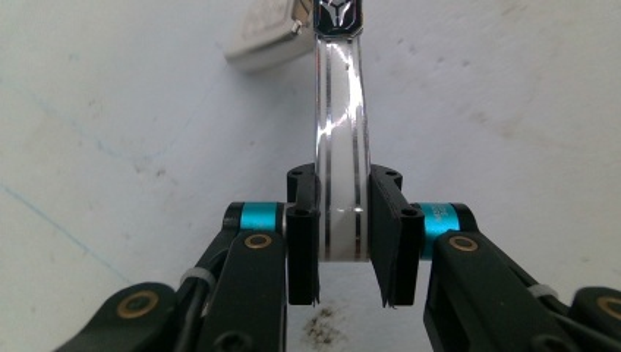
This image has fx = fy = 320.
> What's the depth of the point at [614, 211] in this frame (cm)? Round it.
16 centimeters.
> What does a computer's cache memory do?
It keeps frequently used data close at hand so the processor can reach it faster.
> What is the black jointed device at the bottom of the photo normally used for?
Grasping and holding things
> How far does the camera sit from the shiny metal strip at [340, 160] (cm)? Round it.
9 centimeters.
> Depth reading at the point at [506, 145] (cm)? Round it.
17 centimeters.
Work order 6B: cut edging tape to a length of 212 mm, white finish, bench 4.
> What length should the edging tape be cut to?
The edging tape should be cut to 212 mm.
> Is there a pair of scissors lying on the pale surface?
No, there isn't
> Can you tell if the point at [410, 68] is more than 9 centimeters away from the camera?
Yes.
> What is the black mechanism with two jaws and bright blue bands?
A robot-style gripper
